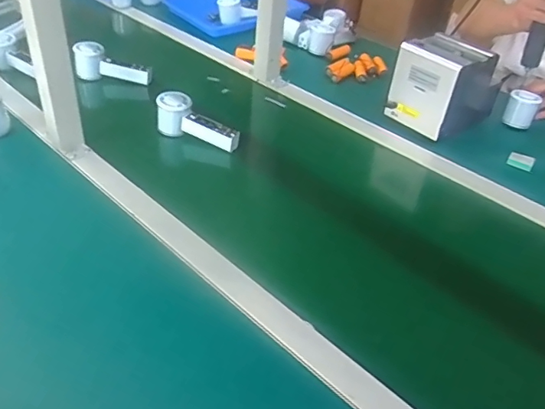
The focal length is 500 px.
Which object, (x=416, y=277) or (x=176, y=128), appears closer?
(x=176, y=128)

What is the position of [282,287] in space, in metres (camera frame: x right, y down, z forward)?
(0.025, 0.200, 1.213)

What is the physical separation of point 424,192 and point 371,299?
270mm

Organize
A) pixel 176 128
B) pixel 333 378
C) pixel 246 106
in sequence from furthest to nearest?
1. pixel 246 106
2. pixel 176 128
3. pixel 333 378

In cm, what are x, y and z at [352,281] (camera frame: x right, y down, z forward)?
(17.9, 17.2, 112.4)

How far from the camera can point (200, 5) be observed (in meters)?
1.401

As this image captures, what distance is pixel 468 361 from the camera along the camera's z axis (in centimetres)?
94.5

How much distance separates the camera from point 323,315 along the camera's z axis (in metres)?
1.170

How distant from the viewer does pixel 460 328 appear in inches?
37.94

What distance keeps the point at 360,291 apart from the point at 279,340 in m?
0.581

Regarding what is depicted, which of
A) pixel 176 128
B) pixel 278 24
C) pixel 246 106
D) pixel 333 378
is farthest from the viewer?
pixel 246 106

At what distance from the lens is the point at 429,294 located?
3.316 ft

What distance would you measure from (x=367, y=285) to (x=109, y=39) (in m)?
0.952

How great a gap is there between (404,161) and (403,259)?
20.7 cm

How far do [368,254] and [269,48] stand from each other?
0.481 metres

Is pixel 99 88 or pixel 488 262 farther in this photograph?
pixel 99 88

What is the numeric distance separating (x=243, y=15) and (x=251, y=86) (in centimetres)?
29.1

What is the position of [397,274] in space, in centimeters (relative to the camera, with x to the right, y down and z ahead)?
(26.3, 14.7, 105.8)

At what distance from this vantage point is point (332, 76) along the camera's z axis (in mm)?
1058

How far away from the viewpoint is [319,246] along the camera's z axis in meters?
1.162

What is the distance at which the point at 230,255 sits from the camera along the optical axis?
4.104 ft

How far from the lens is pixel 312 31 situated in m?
1.158

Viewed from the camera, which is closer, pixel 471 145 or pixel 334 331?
pixel 471 145
